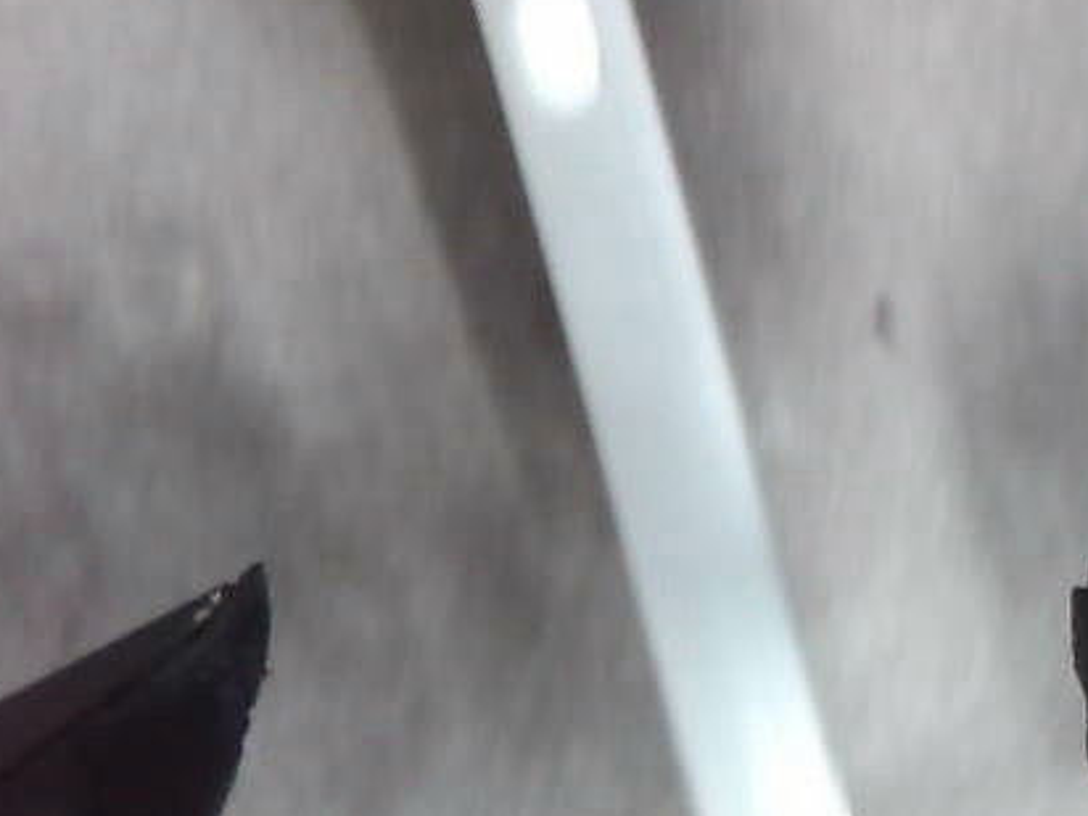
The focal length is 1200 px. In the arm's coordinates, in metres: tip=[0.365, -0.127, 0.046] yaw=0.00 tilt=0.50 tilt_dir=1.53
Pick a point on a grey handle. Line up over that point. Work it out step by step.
Grey handle: pixel (645, 418)
Spot straight below the gripper: (674, 600)
Offset right in the picture ≈ -0.003 m
Offset up in the picture ≈ 0.023 m
Picture right, in the arm's axes = (cos(yaw), sin(yaw)) = (cos(0.00), sin(0.00)) = (1.000, 0.000)
Picture up, in the arm's axes = (-sin(yaw), cos(yaw)) = (0.000, 1.000)
Move = offset right · picture right + offset up · picture up = -0.003 · (1.000, 0.000) + 0.023 · (0.000, 1.000) = (-0.003, 0.023) m
Goal = tip + move = (0.365, -0.127) + (-0.003, 0.023) = (0.362, -0.104) m
Length of the move = √((-0.003)² + 0.023²) = 0.023 m
Lined up already (within 0.02 m)? 0.023 ≥ 0.02, so no
